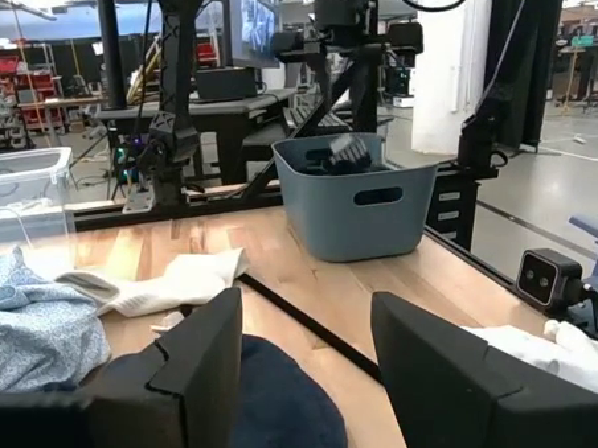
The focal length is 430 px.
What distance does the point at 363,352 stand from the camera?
0.43 metres

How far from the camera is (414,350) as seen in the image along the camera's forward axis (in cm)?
8.2

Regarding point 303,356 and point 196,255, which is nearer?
point 303,356

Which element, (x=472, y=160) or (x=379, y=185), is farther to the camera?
(x=472, y=160)

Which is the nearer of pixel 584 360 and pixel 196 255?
pixel 584 360

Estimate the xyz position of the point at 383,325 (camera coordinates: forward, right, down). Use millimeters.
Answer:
(98, 19, 23)

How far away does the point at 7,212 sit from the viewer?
21.22 inches

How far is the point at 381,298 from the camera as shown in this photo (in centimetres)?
10.2

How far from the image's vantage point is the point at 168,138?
68.9 centimetres

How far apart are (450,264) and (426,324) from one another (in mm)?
524

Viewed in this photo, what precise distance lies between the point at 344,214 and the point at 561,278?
0.816 ft

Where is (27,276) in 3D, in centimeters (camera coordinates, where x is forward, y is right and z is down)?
(40.2, -26.9, 5.2)

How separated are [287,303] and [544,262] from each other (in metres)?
0.28

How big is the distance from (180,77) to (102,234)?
30.6cm

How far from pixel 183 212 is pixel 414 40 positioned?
0.49 metres

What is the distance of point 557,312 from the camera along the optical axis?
0.46 m

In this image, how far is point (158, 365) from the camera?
0.213 feet

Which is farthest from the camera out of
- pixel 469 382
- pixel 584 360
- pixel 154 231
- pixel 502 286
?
pixel 154 231

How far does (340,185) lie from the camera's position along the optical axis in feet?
1.82

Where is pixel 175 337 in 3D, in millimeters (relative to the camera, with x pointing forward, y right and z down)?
(75, -22, 21)

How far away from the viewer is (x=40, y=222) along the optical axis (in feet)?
1.83

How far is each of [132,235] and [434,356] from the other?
2.380ft

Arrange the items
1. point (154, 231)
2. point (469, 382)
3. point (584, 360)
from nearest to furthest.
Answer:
point (469, 382)
point (584, 360)
point (154, 231)
